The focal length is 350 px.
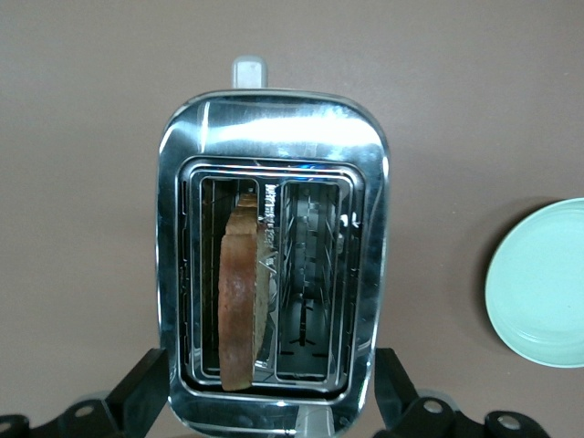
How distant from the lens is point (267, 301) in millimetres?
235

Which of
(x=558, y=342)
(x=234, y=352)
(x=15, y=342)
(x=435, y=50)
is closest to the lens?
(x=234, y=352)

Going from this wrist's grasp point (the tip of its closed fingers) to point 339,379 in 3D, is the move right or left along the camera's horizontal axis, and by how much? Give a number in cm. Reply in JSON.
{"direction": "right", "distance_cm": 4.2}

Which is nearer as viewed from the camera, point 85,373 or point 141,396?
point 141,396

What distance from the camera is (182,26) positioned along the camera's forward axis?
1.231 ft

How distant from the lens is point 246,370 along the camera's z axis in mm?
205

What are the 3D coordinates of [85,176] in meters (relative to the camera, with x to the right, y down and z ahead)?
(-0.243, -0.054, 0.408)

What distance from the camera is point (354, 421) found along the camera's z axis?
253 millimetres

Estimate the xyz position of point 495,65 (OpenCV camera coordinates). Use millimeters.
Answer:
(212, -167, 372)

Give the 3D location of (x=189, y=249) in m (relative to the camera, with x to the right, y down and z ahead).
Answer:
(-0.069, 0.017, 0.231)

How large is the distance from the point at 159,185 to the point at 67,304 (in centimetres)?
31.6

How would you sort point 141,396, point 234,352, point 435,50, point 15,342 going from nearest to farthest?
point 141,396
point 234,352
point 435,50
point 15,342

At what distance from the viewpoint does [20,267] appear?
43.1 centimetres

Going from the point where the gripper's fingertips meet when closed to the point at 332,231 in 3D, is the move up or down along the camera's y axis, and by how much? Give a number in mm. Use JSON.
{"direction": "up", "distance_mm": 57}

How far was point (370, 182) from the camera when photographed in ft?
0.72

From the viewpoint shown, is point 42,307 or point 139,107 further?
point 42,307

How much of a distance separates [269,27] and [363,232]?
0.27 metres

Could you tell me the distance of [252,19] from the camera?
0.37m

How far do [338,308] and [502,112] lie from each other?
30.0 cm

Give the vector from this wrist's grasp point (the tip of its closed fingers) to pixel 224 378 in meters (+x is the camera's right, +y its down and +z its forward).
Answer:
(-0.031, 0.028, 0.040)

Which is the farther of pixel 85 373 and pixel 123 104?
pixel 85 373

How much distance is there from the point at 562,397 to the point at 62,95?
69.5 centimetres

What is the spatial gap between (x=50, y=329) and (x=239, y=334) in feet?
1.25

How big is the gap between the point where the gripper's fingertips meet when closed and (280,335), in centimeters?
8.9

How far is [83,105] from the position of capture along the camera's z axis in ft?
1.29

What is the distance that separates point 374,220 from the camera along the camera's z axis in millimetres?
225

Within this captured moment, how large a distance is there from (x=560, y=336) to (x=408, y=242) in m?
0.22
